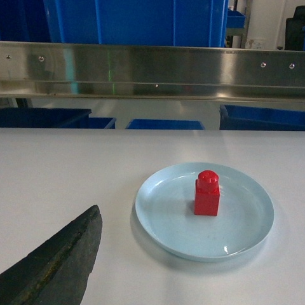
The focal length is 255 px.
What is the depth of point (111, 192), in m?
0.38
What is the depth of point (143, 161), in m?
0.46
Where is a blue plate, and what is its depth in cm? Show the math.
Pixel: (167, 216)
Edge pixels: (135, 212), (274, 212)
Span in the image = 274 - 135 = 139 px
True span: about 17.8 cm
Depth = focal length * true span / span in the image = 255 * 17.8 / 139 = 32.7 cm
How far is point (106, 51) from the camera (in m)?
0.45
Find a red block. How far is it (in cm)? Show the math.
Pixel: (206, 193)
Edge pixels: (206, 215), (208, 170)
Span in the image = sqrt((208 - 206)^2 + (215 - 170)^2) = 45 px
True span: about 6.0 cm
Depth = focal length * true span / span in the image = 255 * 6.0 / 45 = 34.0 cm
